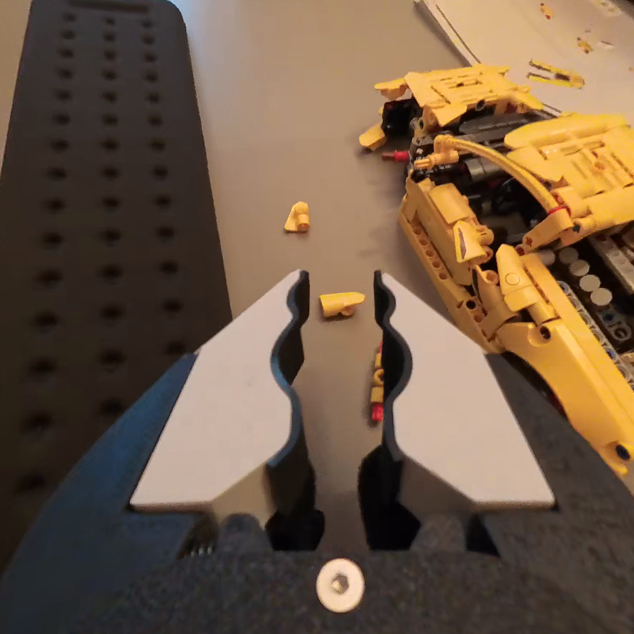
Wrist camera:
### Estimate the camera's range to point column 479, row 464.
66 mm

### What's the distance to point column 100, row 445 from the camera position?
76 mm

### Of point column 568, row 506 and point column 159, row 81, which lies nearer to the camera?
point column 568, row 506

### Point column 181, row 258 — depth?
192 mm

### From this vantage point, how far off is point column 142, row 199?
206 mm

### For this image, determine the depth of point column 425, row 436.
72 mm

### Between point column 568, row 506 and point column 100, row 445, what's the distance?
82 mm

